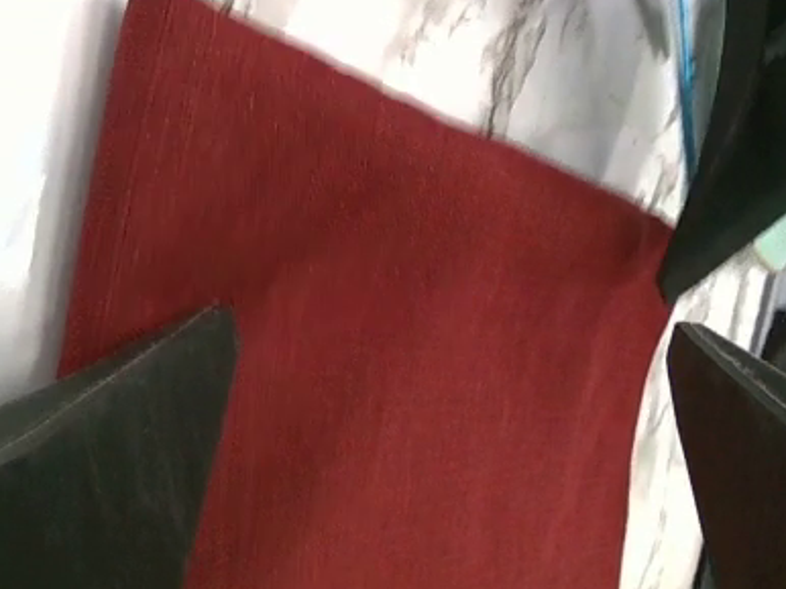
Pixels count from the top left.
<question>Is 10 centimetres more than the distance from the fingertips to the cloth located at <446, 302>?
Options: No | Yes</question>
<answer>Yes</answer>
